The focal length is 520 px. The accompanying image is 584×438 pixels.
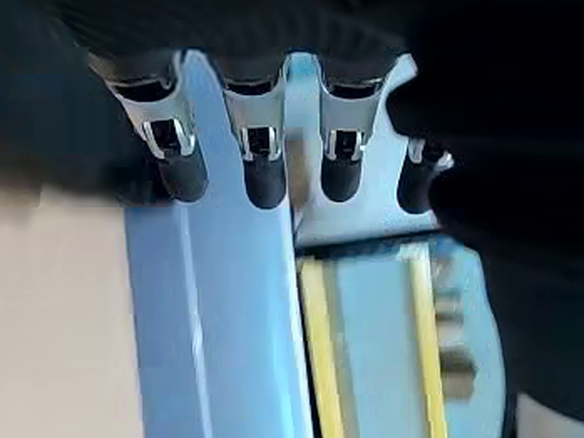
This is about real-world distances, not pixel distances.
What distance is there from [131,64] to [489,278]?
0.263 feet

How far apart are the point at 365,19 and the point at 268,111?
0.305ft

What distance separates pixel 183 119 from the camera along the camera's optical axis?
0.493ft

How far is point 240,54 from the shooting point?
0.089 metres

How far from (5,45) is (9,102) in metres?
0.020

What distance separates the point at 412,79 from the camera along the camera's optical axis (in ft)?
0.221

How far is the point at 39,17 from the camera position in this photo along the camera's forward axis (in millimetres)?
224

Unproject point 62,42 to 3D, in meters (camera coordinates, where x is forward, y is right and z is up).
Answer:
(0.237, -0.096, 0.072)

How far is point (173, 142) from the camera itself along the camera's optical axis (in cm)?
15.3

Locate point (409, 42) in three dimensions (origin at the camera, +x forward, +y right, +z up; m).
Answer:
(0.066, 0.014, 0.020)

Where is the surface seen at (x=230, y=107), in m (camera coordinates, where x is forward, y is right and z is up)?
(0.160, -0.018, 0.031)

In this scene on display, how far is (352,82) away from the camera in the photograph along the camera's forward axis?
14.6cm

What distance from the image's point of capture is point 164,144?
0.500 ft

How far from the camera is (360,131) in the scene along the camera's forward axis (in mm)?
171

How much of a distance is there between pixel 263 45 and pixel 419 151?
0.259 ft

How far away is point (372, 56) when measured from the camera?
90 mm

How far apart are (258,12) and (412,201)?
0.354 ft
